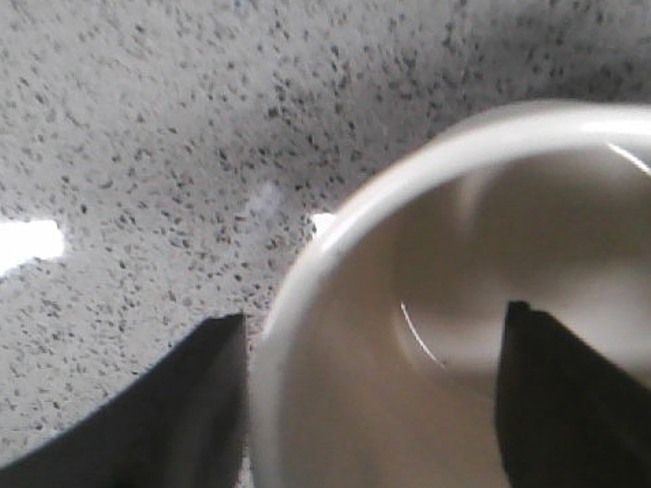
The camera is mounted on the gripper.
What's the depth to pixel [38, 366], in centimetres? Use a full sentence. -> From where the picture was taken, pixel [38, 366] is about 21.3 centimeters away.
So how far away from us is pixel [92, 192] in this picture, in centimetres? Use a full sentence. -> Along the camera's viewing axis, pixel [92, 192] is 19.5 centimeters out.
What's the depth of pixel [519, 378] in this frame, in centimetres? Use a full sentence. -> From the viewpoint of this photo, pixel [519, 378] is 11.2 centimeters away.
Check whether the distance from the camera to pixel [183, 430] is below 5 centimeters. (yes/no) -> No.
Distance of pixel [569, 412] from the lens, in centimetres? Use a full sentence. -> Pixel [569, 412] is at a depth of 9.3 centimeters.
